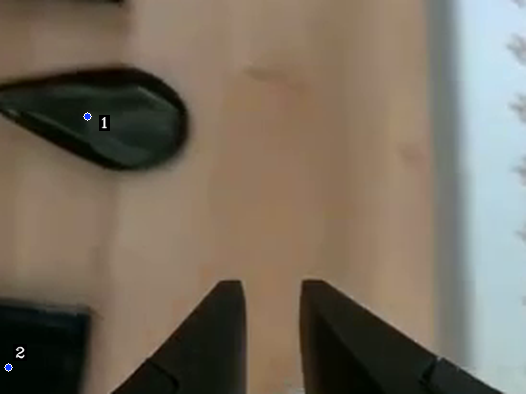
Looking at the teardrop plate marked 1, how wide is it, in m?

roughly 0.038m

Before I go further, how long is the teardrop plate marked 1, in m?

roughly 0.079m

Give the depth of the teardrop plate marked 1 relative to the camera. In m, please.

roughly 0.275m

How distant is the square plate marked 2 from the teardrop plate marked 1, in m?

roughly 0.110m

